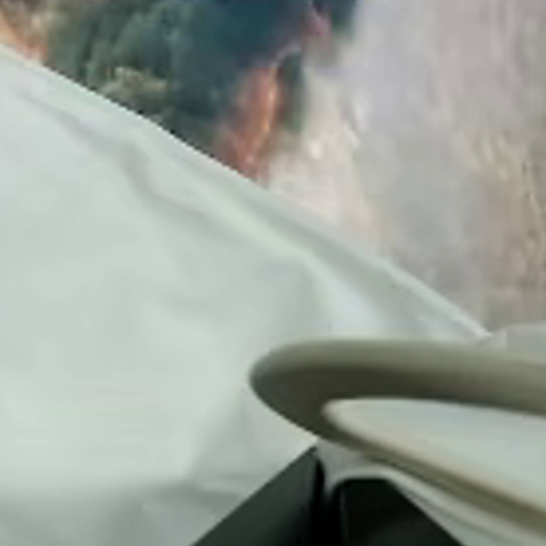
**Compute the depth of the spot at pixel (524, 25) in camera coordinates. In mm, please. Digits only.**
320

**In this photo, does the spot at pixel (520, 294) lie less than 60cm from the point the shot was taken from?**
Yes.

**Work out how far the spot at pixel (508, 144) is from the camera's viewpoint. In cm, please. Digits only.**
32

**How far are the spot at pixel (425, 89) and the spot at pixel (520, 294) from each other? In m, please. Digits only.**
0.08

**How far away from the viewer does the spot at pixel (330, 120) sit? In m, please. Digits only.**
0.30

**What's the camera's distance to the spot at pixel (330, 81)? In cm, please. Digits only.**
30

